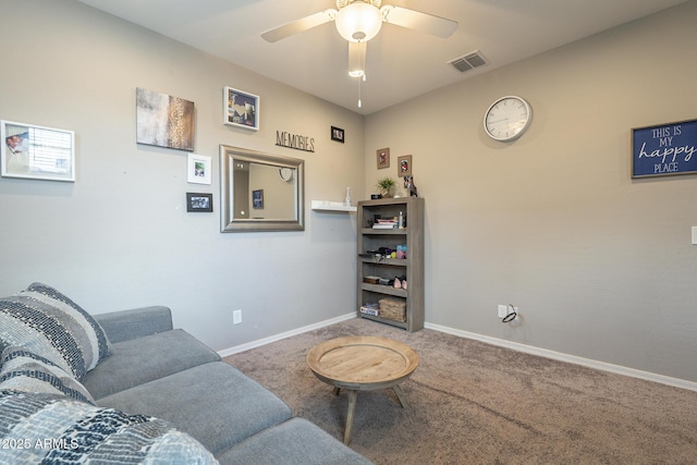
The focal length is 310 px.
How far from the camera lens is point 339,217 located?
3.67 meters

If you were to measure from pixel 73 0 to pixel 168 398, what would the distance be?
98.6 inches

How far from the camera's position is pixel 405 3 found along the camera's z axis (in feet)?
6.54

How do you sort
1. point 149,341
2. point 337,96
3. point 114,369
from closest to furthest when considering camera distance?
1. point 114,369
2. point 149,341
3. point 337,96

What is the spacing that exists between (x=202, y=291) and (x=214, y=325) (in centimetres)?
32

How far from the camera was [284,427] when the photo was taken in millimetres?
1082

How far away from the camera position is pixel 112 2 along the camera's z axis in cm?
200

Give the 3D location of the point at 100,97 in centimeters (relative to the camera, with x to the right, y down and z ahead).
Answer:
(-167, -91, 208)

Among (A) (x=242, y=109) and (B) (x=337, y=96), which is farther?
(B) (x=337, y=96)

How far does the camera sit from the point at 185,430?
42.1 inches

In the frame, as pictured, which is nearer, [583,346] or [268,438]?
[268,438]

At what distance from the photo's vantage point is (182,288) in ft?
8.07

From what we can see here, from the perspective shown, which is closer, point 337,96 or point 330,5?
point 330,5

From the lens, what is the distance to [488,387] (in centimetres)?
213

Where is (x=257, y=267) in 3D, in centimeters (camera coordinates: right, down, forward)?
(-86, 33, 291)

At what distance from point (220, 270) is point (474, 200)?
97.6 inches

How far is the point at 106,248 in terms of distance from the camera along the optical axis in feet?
6.91

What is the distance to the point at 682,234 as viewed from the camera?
6.85ft

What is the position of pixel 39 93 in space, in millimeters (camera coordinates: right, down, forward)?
(-1875, -847, 1873)

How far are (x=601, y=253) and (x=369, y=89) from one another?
255 centimetres

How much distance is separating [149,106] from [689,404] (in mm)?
4089

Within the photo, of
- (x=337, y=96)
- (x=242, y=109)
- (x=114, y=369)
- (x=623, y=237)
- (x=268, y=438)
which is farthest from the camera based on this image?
(x=337, y=96)

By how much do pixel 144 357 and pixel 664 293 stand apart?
3.32 metres
